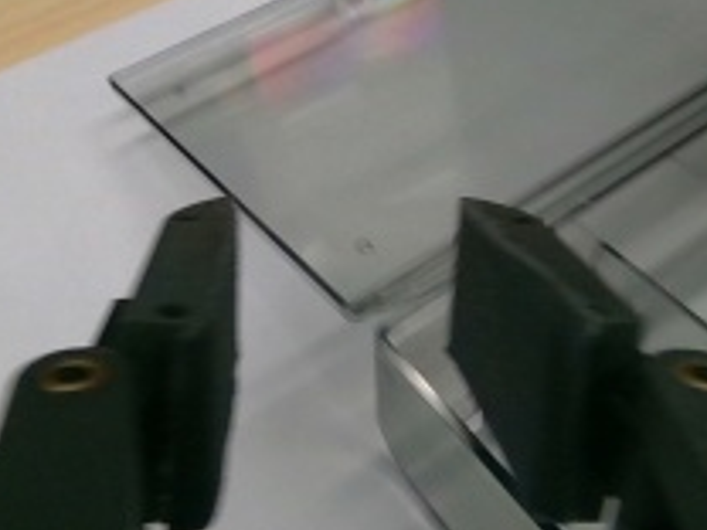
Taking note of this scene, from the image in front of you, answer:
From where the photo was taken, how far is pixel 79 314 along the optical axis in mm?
185

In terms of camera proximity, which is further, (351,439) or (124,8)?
(124,8)

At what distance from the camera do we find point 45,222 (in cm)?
20.4

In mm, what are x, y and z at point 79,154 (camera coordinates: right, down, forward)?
(-84, -34, 220)

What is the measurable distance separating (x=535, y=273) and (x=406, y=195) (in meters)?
0.119

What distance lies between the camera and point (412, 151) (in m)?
0.218

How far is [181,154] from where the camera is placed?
21.9 cm

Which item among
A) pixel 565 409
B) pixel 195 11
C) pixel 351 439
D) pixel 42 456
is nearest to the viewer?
pixel 42 456

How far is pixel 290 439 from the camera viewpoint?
0.165 metres

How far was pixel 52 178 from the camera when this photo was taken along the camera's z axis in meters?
0.214

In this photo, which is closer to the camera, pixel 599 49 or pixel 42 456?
pixel 42 456

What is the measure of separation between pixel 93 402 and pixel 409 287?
0.066m

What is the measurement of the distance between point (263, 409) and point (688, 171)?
0.440ft

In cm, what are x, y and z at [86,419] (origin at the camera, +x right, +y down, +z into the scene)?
(-2.5, 1.4, 6.6)

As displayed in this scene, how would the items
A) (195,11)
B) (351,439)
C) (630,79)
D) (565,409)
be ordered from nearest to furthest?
(565,409), (351,439), (630,79), (195,11)

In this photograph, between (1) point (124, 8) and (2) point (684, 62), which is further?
(1) point (124, 8)

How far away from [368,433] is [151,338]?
9.8 centimetres

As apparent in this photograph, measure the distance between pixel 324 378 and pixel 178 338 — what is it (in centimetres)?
10.1

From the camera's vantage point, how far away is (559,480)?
0.284ft

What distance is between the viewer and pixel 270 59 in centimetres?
24.5

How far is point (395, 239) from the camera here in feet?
0.651

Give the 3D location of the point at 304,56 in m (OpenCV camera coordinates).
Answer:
(-0.017, -0.070, 0.246)
